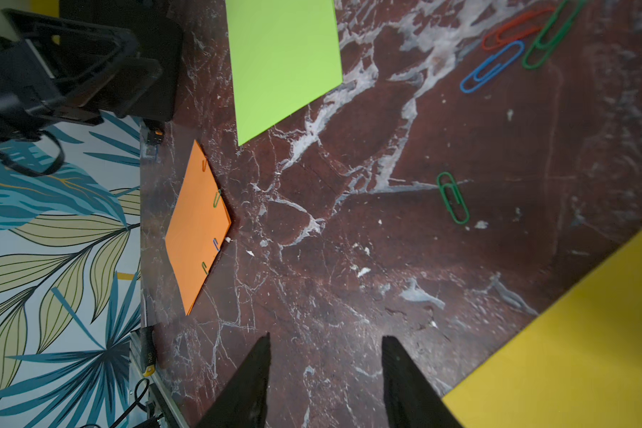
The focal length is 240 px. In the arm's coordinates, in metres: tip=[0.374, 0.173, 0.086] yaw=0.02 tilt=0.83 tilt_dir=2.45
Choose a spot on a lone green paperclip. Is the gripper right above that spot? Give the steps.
Lone green paperclip: at (453, 197)
Going straight down, the gripper lands at: (402, 302)
Offset right in the picture ≈ 0.031 m
Offset up in the picture ≈ 0.060 m
Picture right, in the arm's axes = (cos(yaw), sin(yaw)) = (cos(0.02), sin(0.02)) = (1.000, 0.020)
Picture up, in the arm's axes = (-sin(yaw), cos(yaw)) = (-0.020, 1.000)
Move = offset right * picture right + offset up * picture up = 0.031 * (1.000, 0.020) + 0.060 * (-0.020, 1.000) = (0.030, 0.061) m
New position = tip + move = (0.374, 0.173) + (0.030, 0.061) = (0.404, 0.234) m
Distance to move = sqrt(0.030^2 + 0.061^2) = 0.068 m
Lined up (within 0.02 m)? 0.068 >= 0.02, so no
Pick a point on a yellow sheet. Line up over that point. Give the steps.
Yellow sheet: at (582, 334)
Going straight down, the gripper lands at: (402, 302)
Offset right in the picture ≈ 0.079 m
Offset up in the picture ≈ 0.003 m
Picture right, in the arm's axes = (cos(yaw), sin(yaw)) = (cos(0.02), sin(0.02)) = (1.000, 0.020)
Picture up, in the arm's axes = (-sin(yaw), cos(yaw)) = (-0.020, 1.000)
Move = offset right * picture right + offset up * picture up = 0.079 * (1.000, 0.020) + 0.003 * (-0.020, 1.000) = (0.079, 0.005) m
New position = tip + move = (0.374, 0.173) + (0.079, 0.005) = (0.453, 0.178) m
Distance to move = sqrt(0.079^2 + 0.005^2) = 0.079 m
Lined up before the move (within 0.02 m)? 0.079 >= 0.02, so no
